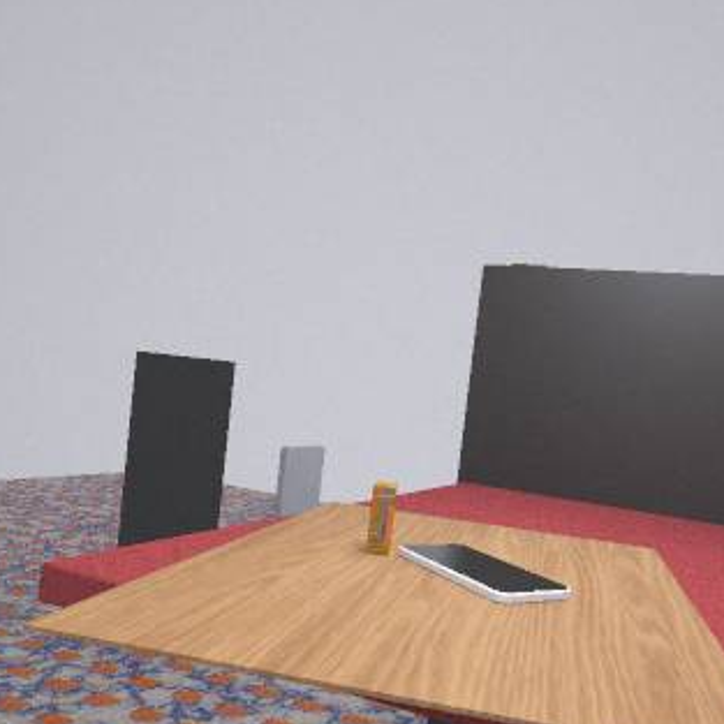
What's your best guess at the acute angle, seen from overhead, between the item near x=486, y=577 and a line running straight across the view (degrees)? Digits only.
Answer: 62
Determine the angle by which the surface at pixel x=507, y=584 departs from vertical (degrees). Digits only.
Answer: 89
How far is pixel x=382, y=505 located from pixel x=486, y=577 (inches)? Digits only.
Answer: 4
